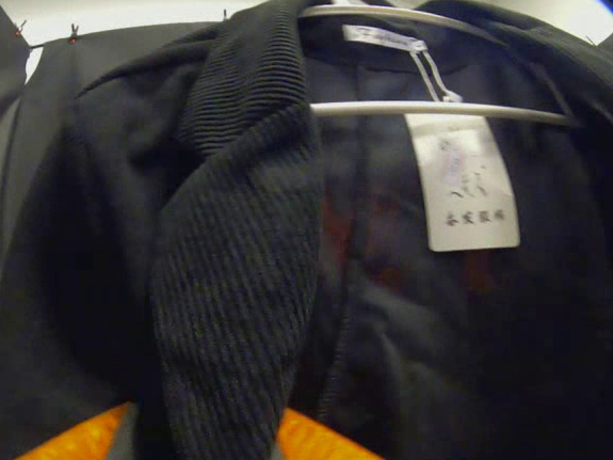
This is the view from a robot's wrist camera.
Tell me the distance from the camera to the spot at pixel column 389, row 144. Report lengths in cm. A rough figure will do. Reply in plain English.
Answer: As far as I can tell, the spot at pixel column 389, row 144 is 17 centimeters from the camera.
What's the range from the camera to the spot at pixel column 60, row 82 (cm)? A rough figure will do. Reply in plain English.
Answer: As far as I can tell, the spot at pixel column 60, row 82 is 80 centimeters from the camera.
depth check: the spot at pixel column 86, row 455 vs the spot at pixel column 440, row 236, which is farther
Reply in plain English.
Answer: Ranking the spot at pixel column 86, row 455 and the spot at pixel column 440, row 236 by depth, the farther comes out as the spot at pixel column 440, row 236.
please estimate depth for the spot at pixel column 2, row 67
Report lengths in cm. A rough figure will do. Reply in plain English.
Answer: Seen from the camera, the spot at pixel column 2, row 67 lies at a depth of 62 centimeters.
